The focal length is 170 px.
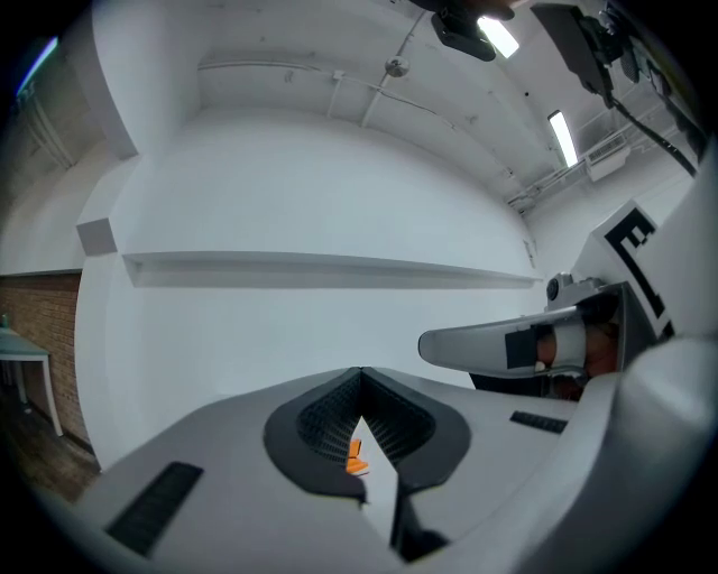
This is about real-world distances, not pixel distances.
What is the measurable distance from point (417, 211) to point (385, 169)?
460 millimetres

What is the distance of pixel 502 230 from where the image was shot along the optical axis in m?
1.909

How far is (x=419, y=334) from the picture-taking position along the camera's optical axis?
3.900 feet

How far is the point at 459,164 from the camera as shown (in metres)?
1.808

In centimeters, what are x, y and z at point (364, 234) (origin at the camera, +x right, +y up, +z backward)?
(2.5, 32.1, -101.9)

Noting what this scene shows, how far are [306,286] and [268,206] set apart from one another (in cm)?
51.4

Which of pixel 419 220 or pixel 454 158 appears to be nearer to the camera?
pixel 419 220

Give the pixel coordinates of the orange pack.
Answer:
(353, 461)

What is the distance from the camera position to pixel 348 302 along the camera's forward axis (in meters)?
1.050

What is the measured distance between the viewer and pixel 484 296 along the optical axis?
161.8cm

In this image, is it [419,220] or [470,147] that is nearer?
[419,220]

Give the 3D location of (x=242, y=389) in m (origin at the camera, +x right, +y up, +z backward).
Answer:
(-0.621, -0.549, -0.712)

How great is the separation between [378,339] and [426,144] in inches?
86.10

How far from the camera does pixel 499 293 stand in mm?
1786

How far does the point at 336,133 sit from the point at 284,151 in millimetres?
556

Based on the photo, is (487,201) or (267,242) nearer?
(267,242)

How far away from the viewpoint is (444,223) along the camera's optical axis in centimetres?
136.8

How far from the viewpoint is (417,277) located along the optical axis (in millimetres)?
1311
